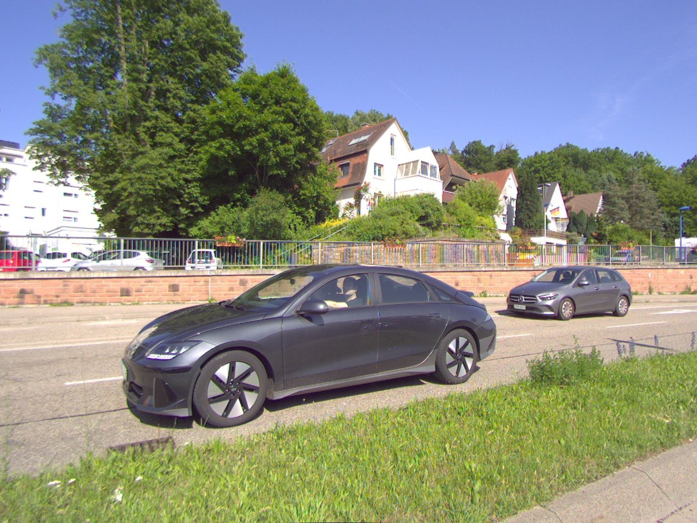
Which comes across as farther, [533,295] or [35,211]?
[35,211]

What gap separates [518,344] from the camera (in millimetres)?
8187

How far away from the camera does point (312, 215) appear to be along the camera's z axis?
3087cm

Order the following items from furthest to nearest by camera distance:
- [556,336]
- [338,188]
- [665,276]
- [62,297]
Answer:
[338,188] > [665,276] > [62,297] > [556,336]

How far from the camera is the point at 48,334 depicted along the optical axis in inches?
323

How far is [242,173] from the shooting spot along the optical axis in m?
29.0

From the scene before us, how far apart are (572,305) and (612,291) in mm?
2092

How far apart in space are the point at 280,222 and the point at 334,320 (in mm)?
21242

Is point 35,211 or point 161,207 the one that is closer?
point 161,207

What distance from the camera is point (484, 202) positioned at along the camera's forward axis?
3513cm

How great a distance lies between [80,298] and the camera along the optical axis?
42.4 feet

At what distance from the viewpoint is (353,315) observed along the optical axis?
475 centimetres

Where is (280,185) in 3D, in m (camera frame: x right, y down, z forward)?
(-5.09, -5.50, 31.95)

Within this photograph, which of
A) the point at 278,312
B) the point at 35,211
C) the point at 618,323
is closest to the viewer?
the point at 278,312

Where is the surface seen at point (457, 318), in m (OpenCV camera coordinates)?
(1.38, 0.69, 5.44)

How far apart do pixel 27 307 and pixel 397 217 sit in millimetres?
18676

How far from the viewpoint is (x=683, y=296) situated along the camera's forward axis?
2064 cm

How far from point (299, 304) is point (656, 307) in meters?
16.2

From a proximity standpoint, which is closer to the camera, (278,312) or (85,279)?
(278,312)

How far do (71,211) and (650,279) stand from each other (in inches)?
2171

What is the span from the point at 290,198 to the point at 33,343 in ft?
74.0

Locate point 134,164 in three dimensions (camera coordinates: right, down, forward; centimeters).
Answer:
(-1344, -582, 2681)

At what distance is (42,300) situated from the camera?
490 inches
